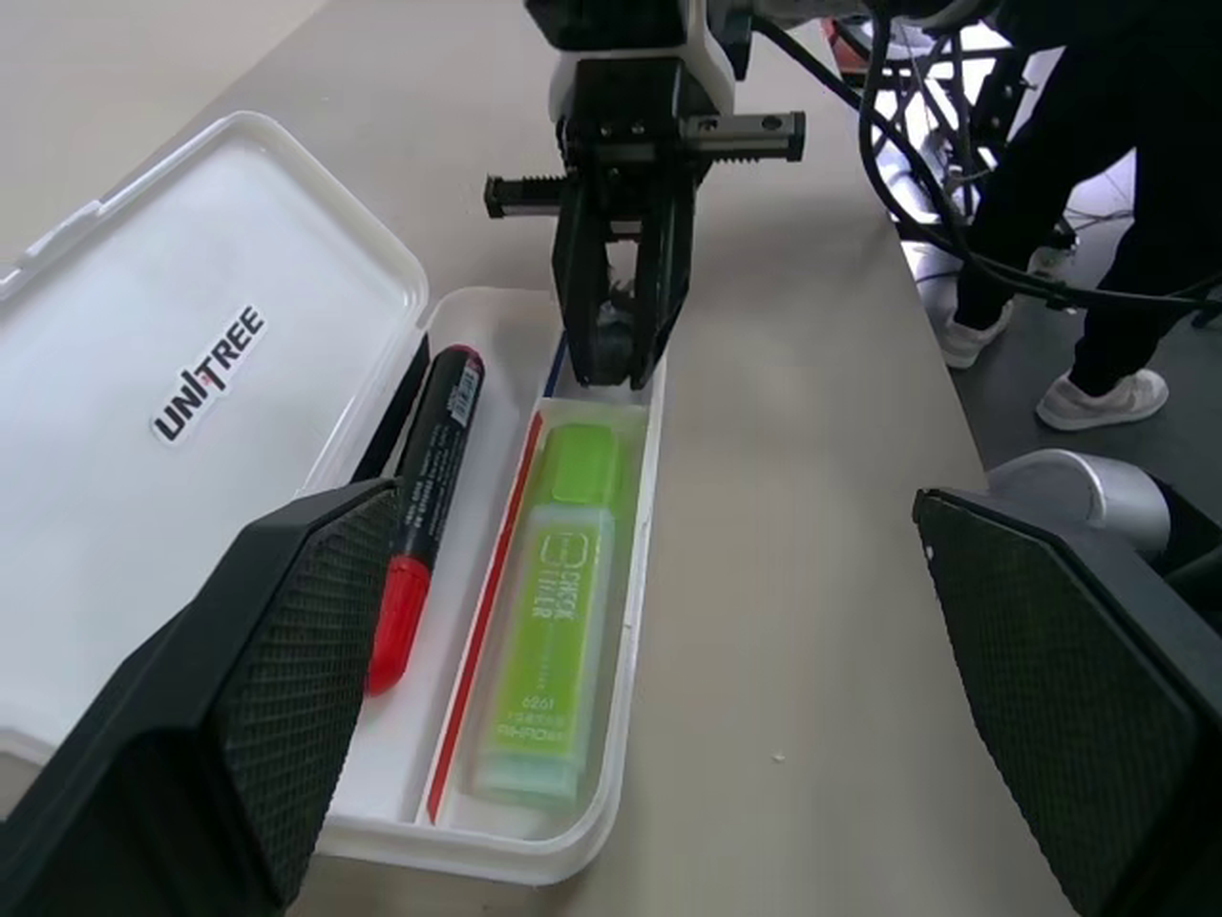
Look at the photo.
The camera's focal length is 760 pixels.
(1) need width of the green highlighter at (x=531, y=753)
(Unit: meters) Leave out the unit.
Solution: 0.025
